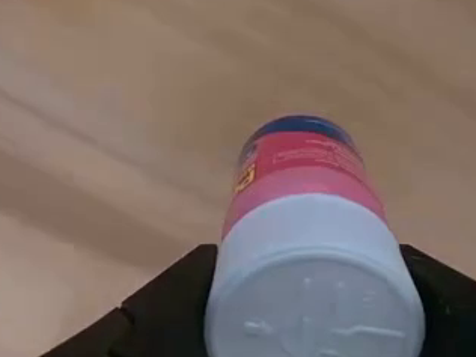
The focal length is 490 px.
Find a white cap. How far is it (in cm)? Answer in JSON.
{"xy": [315, 311], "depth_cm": 8.1}
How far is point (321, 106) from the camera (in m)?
0.18
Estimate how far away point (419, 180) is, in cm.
18.2
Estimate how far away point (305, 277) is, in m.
0.08
